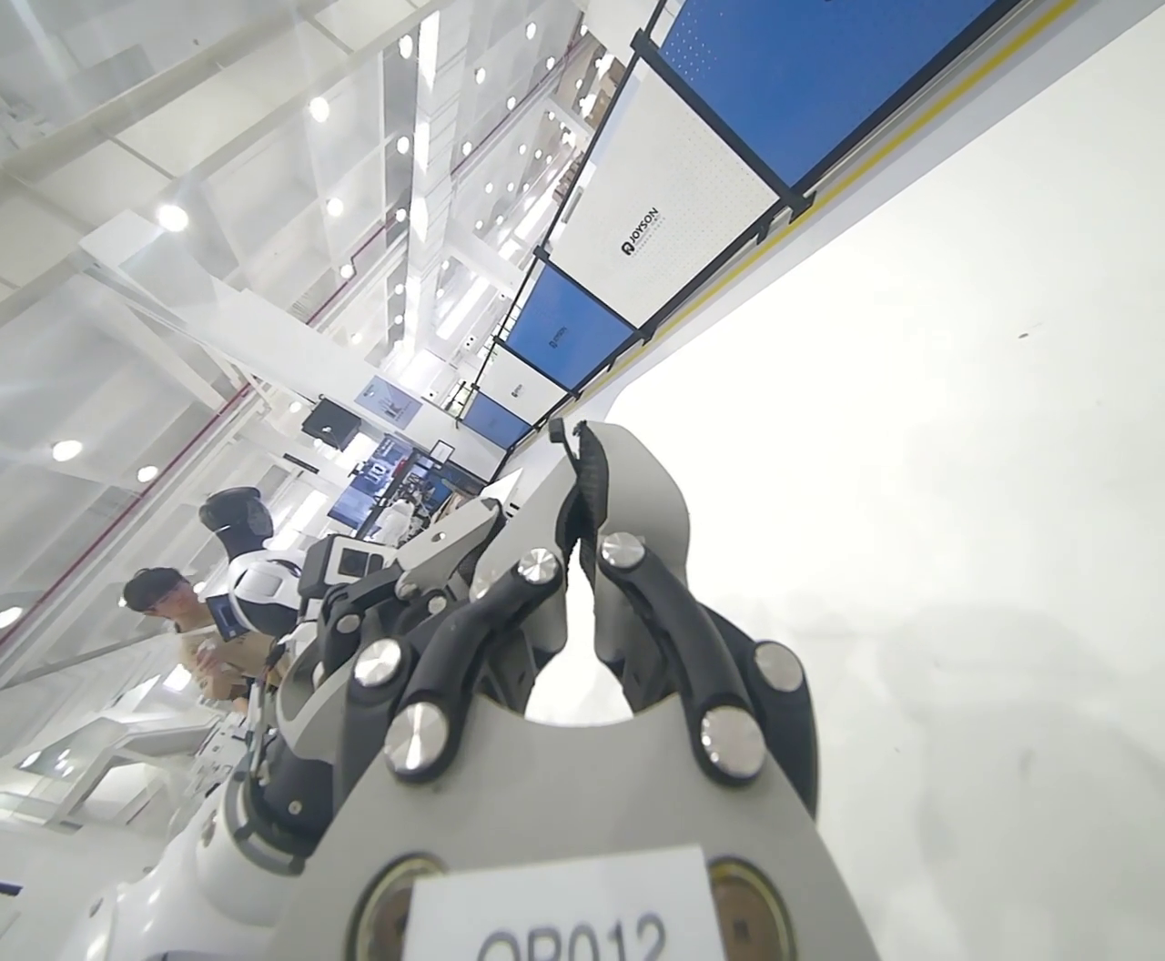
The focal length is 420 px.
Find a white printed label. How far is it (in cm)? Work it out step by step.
Pixel: (644, 905)
Edge pixels: (411, 903), (713, 903)
Size in the image = 713 - 411 = 302 px
True size ~ 3.5 cm
Depth = focal length * true size / size in the image = 420 * 3.5 / 302 = 4.9 cm
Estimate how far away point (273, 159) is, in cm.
371.9
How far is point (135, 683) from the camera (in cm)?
428.8
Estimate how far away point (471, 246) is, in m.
5.70
